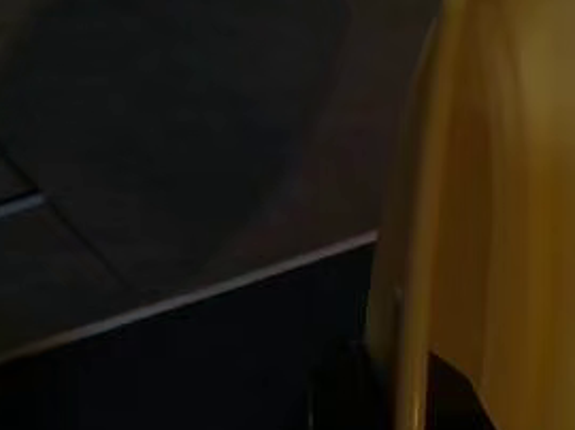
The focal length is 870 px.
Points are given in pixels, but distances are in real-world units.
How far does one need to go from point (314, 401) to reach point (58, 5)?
0.824ft

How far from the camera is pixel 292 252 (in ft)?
2.22

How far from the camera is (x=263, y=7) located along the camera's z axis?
34.6cm

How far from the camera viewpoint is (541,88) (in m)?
0.20

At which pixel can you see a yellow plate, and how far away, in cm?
[497,169], 19.8 cm

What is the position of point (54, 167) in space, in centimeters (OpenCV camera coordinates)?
(-11.3, -2.3, 41.5)

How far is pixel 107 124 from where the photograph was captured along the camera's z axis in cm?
39.5

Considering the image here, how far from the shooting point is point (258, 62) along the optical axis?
38.5 centimetres

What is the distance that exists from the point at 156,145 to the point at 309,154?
0.353 feet

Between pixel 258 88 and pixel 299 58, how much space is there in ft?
0.09

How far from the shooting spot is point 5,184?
0.41 metres

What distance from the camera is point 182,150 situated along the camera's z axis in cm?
44.2

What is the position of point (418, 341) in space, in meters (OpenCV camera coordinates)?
(0.012, 0.012, 0.078)

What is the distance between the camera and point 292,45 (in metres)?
0.38

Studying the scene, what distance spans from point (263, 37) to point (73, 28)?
0.08 metres
